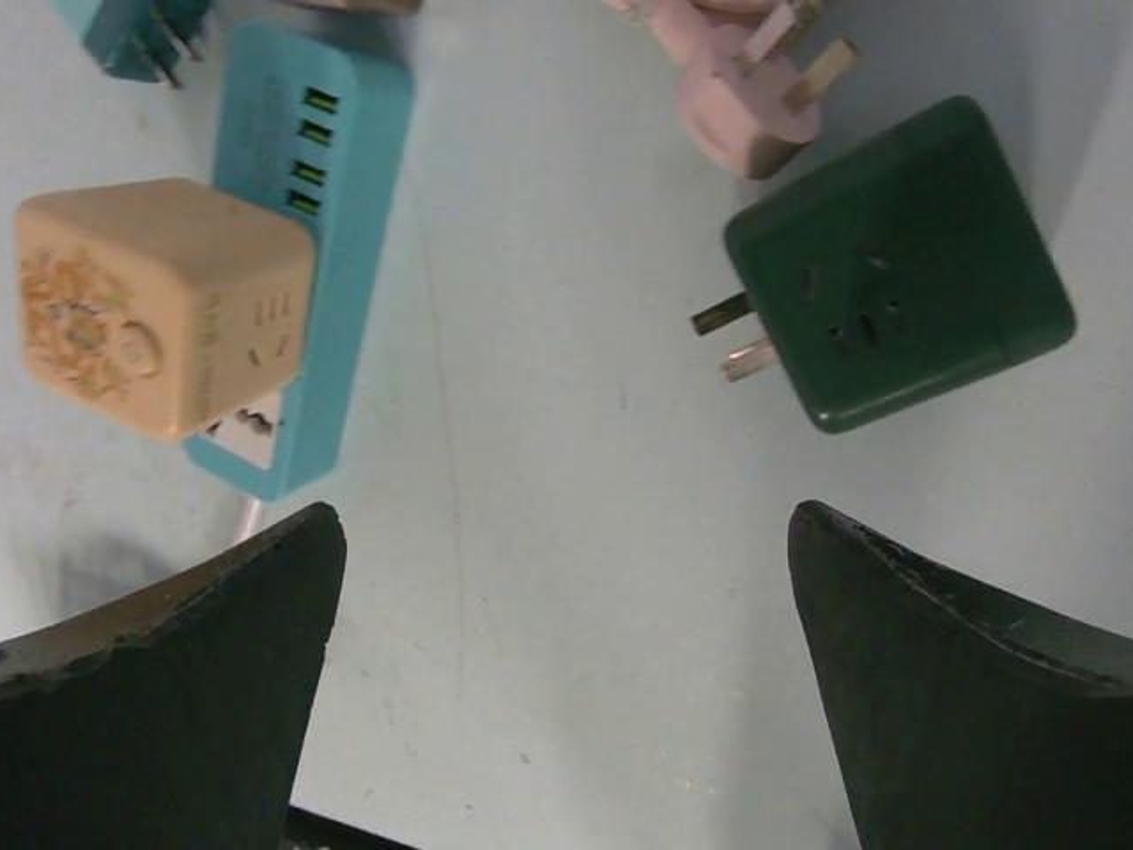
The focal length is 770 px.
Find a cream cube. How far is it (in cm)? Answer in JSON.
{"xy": [165, 273], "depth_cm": 18.8}
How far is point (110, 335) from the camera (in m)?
0.20
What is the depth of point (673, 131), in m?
0.22
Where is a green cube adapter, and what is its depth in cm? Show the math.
Pixel: (905, 300)
Edges: (816, 170), (923, 400)
Size in pixels = sqrt((923 - 816)**2 + (400 - 170)**2) = 254 px
True size ~ 5.5 cm
Distance = focal length * true size / size in pixels = 770 * 5.5 / 254 = 16.7 cm
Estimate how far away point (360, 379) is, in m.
0.29
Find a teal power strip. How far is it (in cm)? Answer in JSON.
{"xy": [317, 107], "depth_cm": 22.7}
